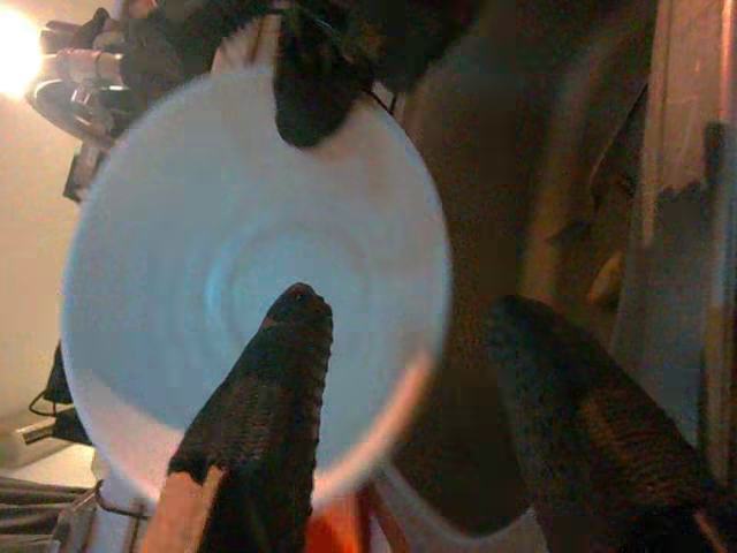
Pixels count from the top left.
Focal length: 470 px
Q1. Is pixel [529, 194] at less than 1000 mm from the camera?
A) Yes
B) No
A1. A

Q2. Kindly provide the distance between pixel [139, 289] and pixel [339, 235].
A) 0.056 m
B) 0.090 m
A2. B

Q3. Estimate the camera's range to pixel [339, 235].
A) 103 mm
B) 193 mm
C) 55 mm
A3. B

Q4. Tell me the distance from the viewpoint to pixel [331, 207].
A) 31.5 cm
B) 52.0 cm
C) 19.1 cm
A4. C

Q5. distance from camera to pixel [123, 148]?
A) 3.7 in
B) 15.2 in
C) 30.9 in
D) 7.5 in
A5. D

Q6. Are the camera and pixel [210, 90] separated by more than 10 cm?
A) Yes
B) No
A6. A

